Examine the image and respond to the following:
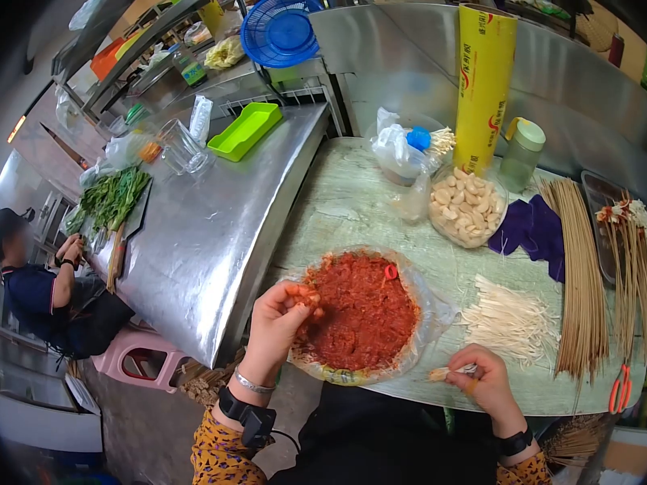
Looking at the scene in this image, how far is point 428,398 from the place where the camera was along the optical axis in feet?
1.04

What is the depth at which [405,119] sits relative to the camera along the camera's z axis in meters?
0.49

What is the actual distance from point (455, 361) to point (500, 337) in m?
0.10

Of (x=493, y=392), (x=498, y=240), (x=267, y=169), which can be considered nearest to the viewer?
(x=493, y=392)

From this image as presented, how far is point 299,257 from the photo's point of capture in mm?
490

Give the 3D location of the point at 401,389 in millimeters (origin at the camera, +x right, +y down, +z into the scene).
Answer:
(124, 235, 335)

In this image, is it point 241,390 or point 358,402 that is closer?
point 241,390

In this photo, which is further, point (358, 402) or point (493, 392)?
point (358, 402)

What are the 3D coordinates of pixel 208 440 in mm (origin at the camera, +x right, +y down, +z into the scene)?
(-162, 265, 231)

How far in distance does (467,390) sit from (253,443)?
29.9cm

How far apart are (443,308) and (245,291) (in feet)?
1.06

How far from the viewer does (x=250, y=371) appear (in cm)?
26.7

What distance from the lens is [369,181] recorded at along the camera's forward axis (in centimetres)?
52.8

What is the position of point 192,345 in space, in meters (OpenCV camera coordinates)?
(-0.213, 0.161, 0.336)

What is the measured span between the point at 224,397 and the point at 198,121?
2.129ft

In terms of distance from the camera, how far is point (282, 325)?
28.3 centimetres

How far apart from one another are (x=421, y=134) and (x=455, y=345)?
0.37 m

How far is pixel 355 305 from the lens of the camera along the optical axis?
37.1cm

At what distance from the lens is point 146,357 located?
110.4 centimetres

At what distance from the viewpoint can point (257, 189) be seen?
0.45 metres

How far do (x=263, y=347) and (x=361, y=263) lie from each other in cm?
19.5

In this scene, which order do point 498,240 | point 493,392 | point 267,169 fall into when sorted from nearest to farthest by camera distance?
point 493,392, point 498,240, point 267,169
